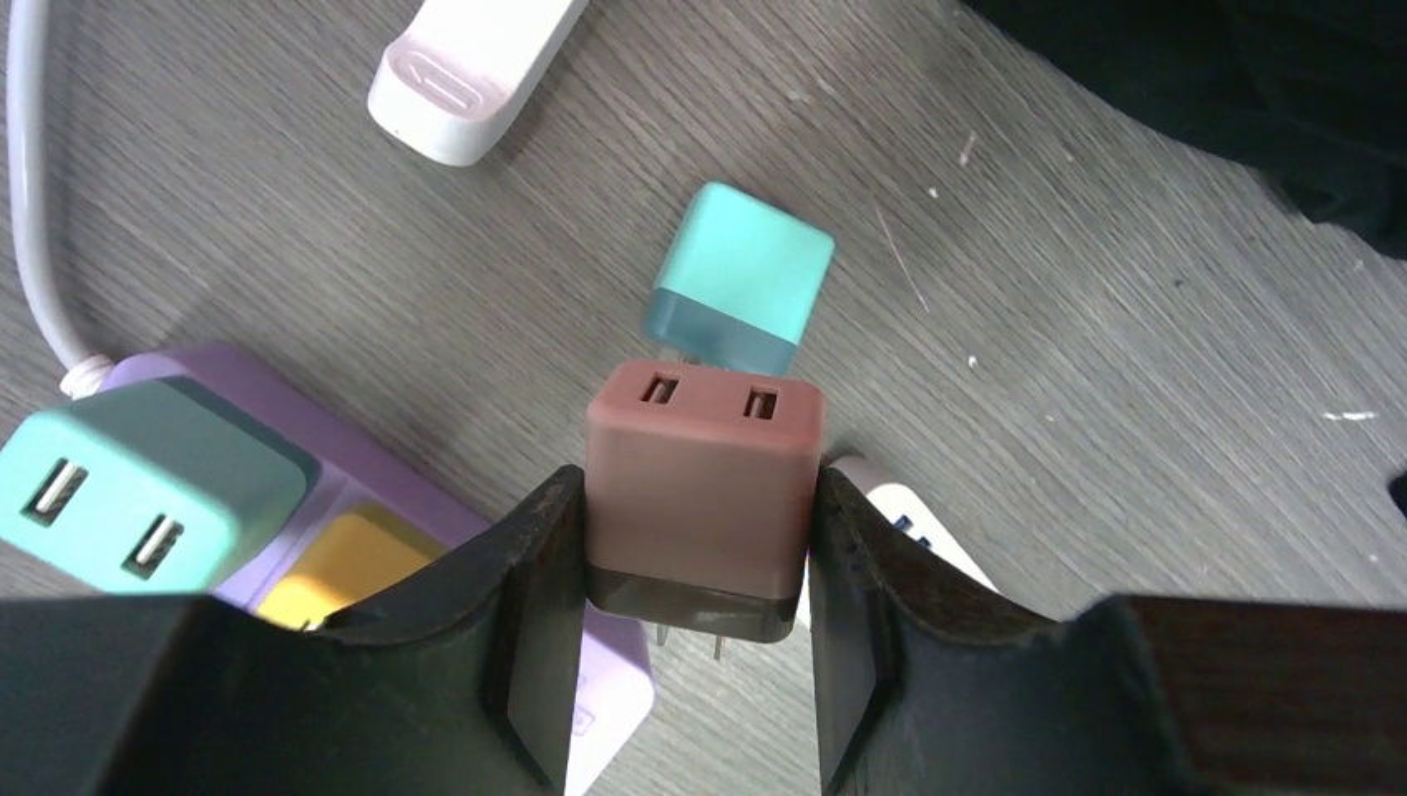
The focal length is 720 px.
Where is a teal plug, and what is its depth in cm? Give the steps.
Position in the image: (749, 256)
Opposite edges: (668, 254), (809, 314)
Span in pixels = sqrt((809 - 668)^2 + (314 - 254)^2) = 153 px
True span ≈ 4.1 cm
Depth = focal length * true span / span in pixels = 720 * 4.1 / 153 = 19.3 cm
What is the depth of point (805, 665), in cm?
24.2
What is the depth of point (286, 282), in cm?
19.5
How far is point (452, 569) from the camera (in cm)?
9.2
